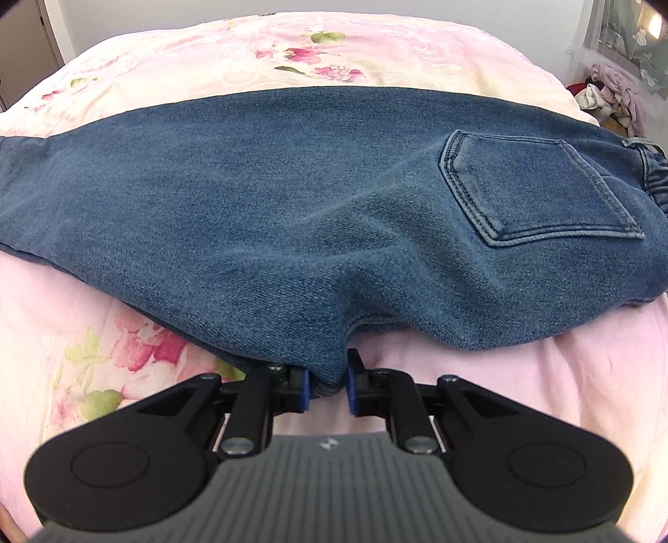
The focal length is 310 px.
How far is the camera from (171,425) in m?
0.058

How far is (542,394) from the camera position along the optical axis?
129 mm

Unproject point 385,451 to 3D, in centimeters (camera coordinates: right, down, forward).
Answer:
(0.9, 3.3, 5.5)

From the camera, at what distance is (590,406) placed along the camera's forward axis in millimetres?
116

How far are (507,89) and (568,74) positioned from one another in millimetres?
1678

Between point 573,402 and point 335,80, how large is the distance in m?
0.370

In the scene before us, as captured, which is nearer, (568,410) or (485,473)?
(485,473)

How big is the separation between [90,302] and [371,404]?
210 mm

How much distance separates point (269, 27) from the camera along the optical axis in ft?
1.504

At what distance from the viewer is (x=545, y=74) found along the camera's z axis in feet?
1.123

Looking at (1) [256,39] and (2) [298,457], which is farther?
(1) [256,39]

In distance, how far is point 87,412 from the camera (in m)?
0.132

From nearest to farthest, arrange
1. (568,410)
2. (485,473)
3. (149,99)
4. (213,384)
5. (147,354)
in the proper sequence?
(485,473) → (213,384) → (568,410) → (147,354) → (149,99)

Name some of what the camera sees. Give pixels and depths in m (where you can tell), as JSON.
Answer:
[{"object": "pink floral bedsheet", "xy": [522, 376], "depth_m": 0.137}, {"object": "back pocket", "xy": [539, 188]}]

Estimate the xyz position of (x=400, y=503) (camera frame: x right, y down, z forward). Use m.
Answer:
(0.010, 0.036, 0.041)

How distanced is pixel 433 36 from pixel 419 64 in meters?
0.175

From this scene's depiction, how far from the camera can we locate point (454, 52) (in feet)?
1.188

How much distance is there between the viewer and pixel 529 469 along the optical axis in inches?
1.73
